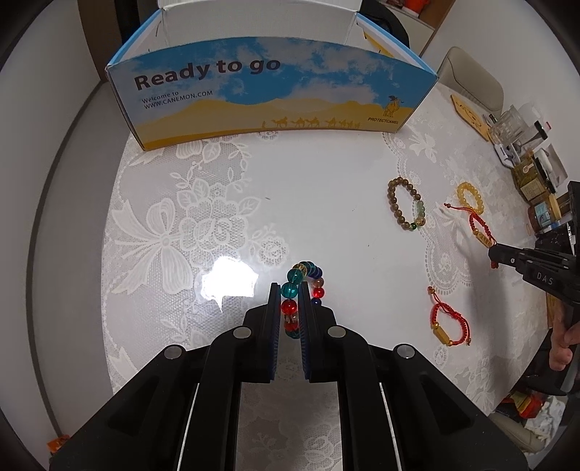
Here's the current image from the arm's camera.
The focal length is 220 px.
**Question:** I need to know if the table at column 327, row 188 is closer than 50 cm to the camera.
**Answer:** Yes

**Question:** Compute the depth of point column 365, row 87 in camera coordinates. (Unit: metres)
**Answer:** 0.185 m

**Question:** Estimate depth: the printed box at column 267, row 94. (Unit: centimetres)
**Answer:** 18.0 cm

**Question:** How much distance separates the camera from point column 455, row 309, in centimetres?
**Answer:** 20.3 cm

